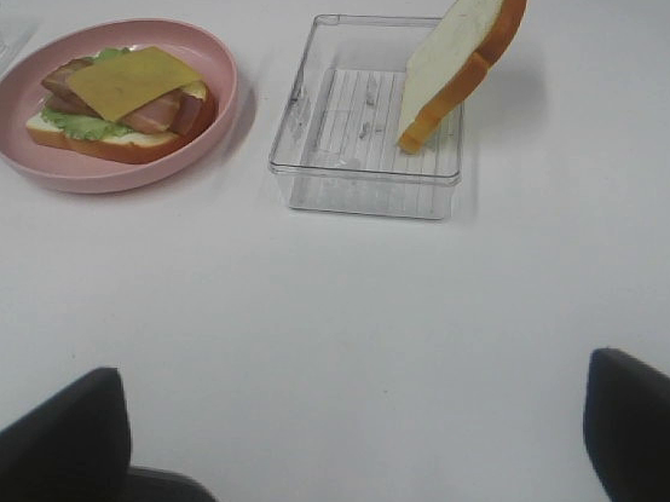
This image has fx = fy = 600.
If the photo were rotated a quarter turn clockwise, would the yellow cheese square end up nearer the top or bottom? Answer in JSON.
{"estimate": "top"}
A stop to keep the yellow cheese square from being dragged toward the gripper should go on which side of the yellow cheese square, left or right, in the camera's view? Answer in JSON.
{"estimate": "right"}
